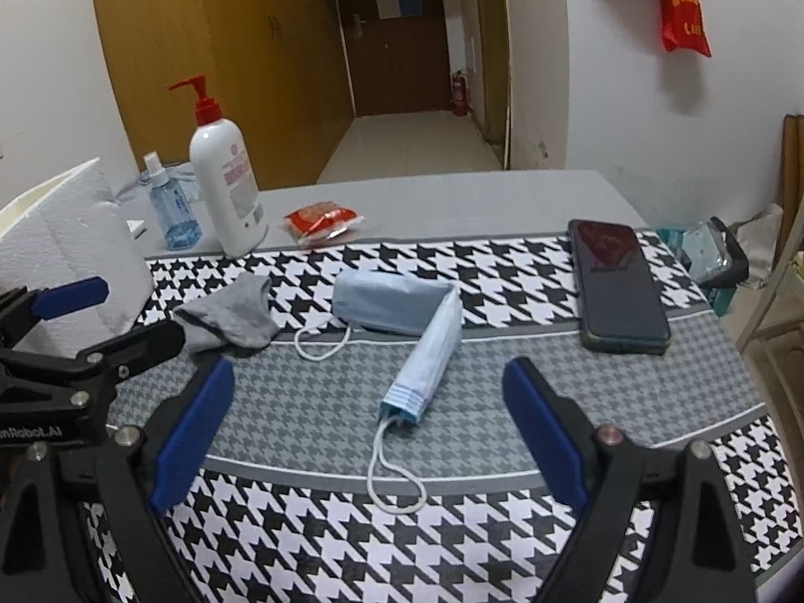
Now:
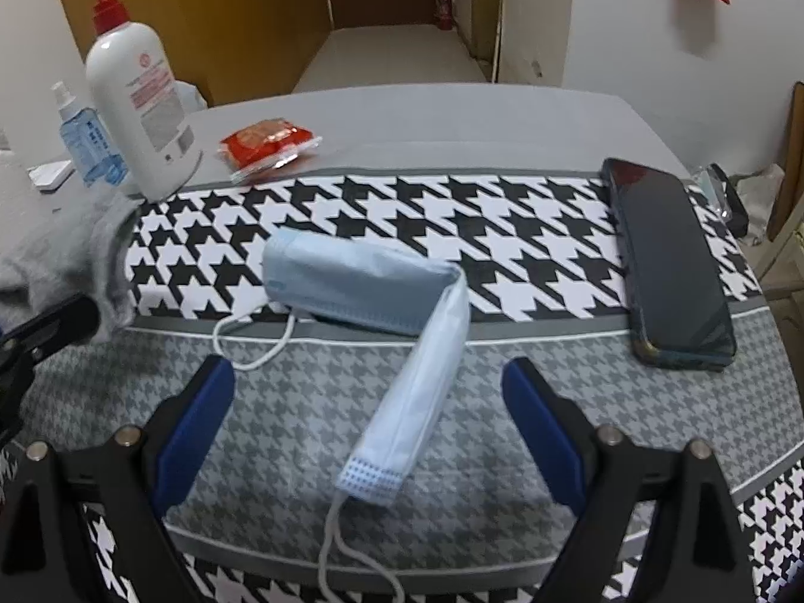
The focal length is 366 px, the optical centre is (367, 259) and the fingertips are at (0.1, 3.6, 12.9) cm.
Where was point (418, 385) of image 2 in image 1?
[431, 342]
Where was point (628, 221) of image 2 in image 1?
[581, 262]
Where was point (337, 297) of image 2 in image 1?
[381, 310]
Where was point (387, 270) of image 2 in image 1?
[412, 288]
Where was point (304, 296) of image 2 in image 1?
[359, 311]
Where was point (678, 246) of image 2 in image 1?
[622, 274]
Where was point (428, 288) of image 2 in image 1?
[436, 297]
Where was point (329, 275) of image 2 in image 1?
[377, 294]
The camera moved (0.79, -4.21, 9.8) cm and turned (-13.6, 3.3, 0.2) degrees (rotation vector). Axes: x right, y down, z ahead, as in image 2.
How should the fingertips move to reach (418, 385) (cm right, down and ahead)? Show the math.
In image 1: (431, 342)
Lens distortion: small
Without the rotation = (431, 342) rotated by (13.6, -3.3, -0.2) degrees = (408, 253)
Disparity in y = 253 − 385 = -132 px
Pixels from centre = 253 − 259 = -6 px
Depth = (focal length × move down − pixels from centre × move ahead) / disparity = (366 × (-4.21) − (-6) × 9.8) / (-132) = (-1540.86 − (-58.8)) / (-132) = -1482.06 / (-132) = 11.2 cm
Right of the camera ≈ 1.6 cm
Down from the camera ≈ 4.1 cm
Offset = (right, down, depth) − fingertips = (1.6, 4.1, 11.2) − (0.1, 3.6, 12.9) = (1.5, 0.5, -1.7) cm
Between the fingers? yes
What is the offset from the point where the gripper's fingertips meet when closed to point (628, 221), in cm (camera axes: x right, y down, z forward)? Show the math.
In image 1: (581, 262)
Lens distortion: too large to triangulate
Estimated depth ≈ 18.3 cm
Right of the camera ≈ 16.1 cm
Down from the camera ≈ -2.3 cm
Offset = (right, down, depth) − fingertips = (16.1, -2.3, 18.3) − (0.1, 3.6, 12.9) = (16.0, -5.9, 5.4) cm
Between the fingers? no
